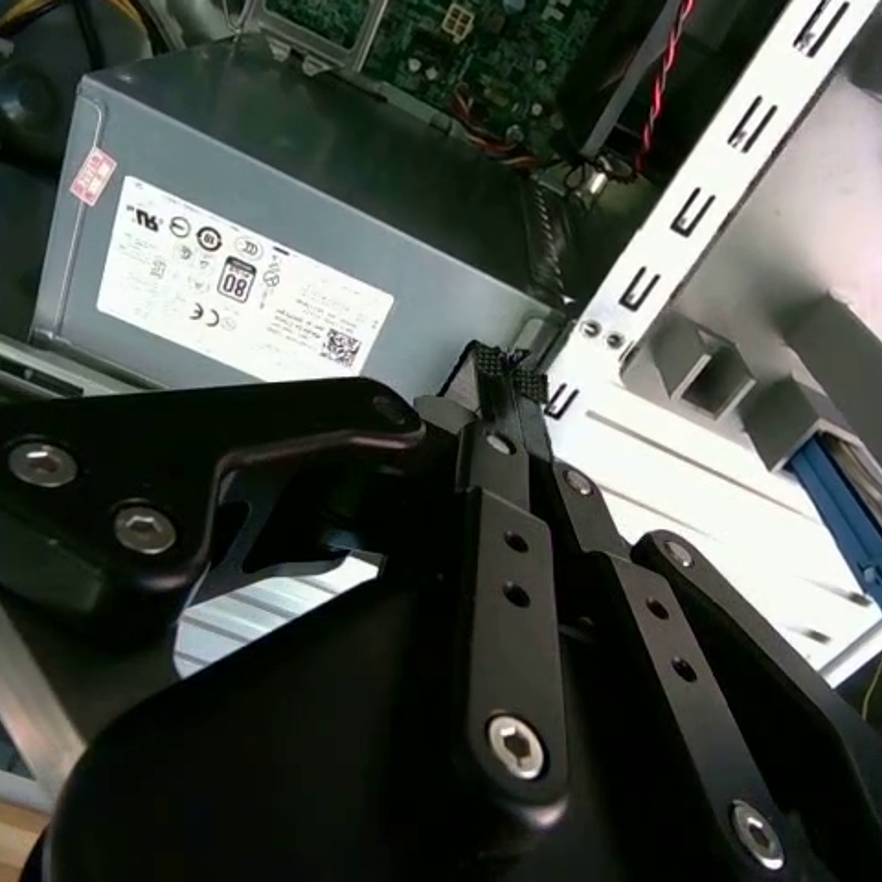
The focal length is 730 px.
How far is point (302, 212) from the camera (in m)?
0.193
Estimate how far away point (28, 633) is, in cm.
6.8
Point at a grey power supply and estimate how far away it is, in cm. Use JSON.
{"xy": [267, 225], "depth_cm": 19.5}
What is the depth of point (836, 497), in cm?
32.6
